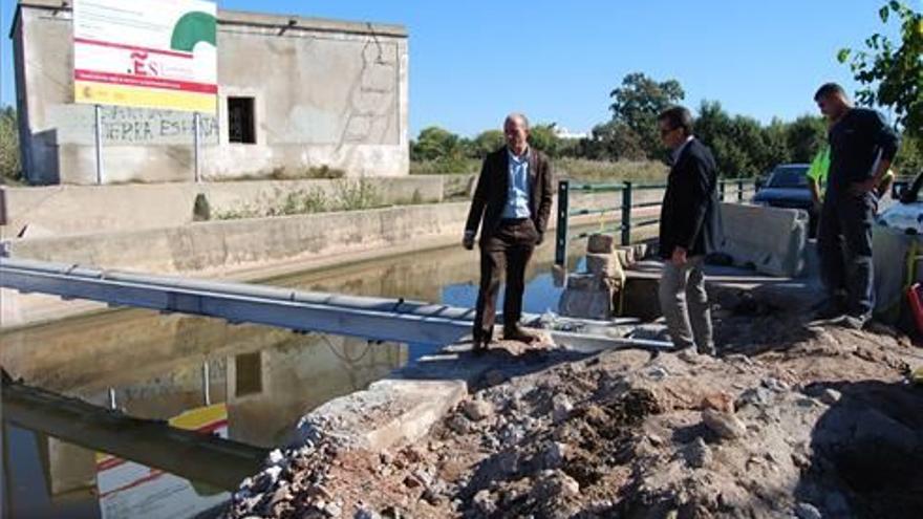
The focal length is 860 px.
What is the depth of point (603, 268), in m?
8.750
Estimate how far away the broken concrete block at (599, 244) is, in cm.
886.7
